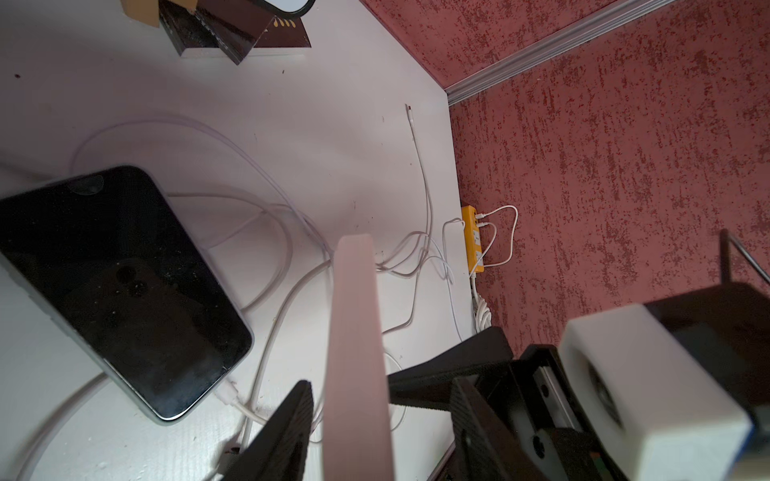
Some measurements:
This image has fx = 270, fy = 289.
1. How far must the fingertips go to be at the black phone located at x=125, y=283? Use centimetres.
17.2
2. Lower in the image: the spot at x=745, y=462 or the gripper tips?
the spot at x=745, y=462
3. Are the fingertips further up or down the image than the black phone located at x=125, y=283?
down
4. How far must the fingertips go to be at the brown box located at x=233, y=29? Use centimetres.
28.2
